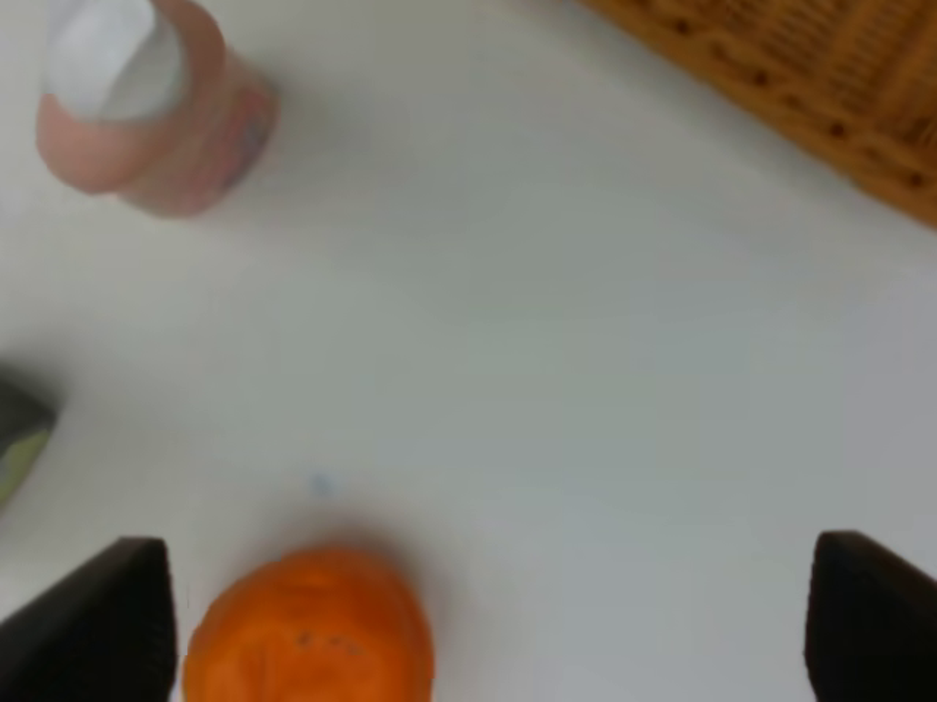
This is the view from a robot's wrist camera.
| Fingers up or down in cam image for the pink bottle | up |
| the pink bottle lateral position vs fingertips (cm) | left by 7.2 |
